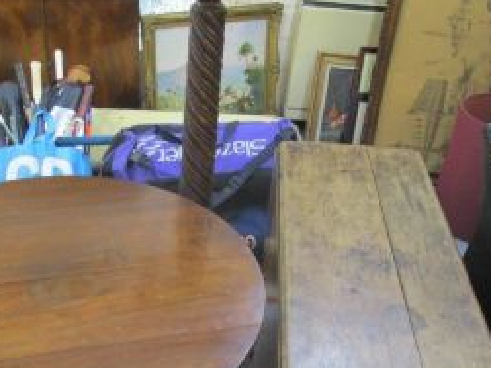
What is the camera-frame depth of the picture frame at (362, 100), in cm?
254.3
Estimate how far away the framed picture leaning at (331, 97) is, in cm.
272.1
